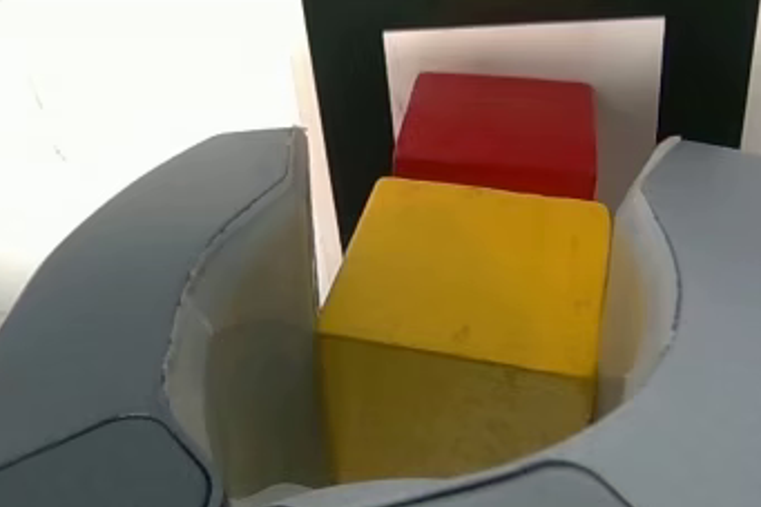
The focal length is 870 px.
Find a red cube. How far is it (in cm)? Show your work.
Position in the image: (498, 132)
Edge pixels: (402, 121), (597, 142)
Span in the image = √((597 - 402)² + (142 - 121)²) = 196 px
True span ≈ 4.0 cm
Distance = focal length × true span / span in the image = 870 × 4.0 / 196 = 17.8 cm
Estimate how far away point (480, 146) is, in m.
0.176
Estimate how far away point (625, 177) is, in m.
0.208
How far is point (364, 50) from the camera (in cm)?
20.6
